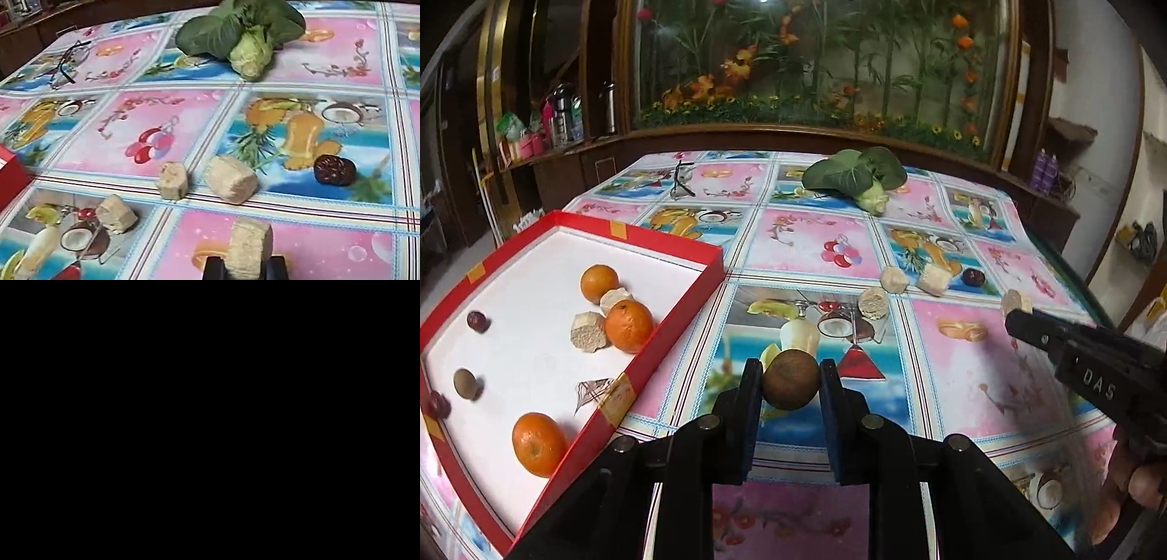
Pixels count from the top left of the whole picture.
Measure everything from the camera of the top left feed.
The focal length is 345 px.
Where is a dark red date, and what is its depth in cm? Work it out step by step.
Position in the image: (334, 169)
Endpoints: (312, 167), (357, 174)
Apparent size = √((357 − 312)² + (174 − 167)²) = 46 px
Actual size ≈ 2.7 cm
Depth = focal length × actual size / apparent size = 345 × 2.7 / 46 = 20.3 cm
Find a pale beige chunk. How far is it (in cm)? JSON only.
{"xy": [249, 253], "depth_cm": 10.9}
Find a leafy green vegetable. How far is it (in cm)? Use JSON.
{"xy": [246, 31], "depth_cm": 30.8}
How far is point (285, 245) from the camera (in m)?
0.18
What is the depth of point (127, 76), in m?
0.38
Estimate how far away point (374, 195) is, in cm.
19.3
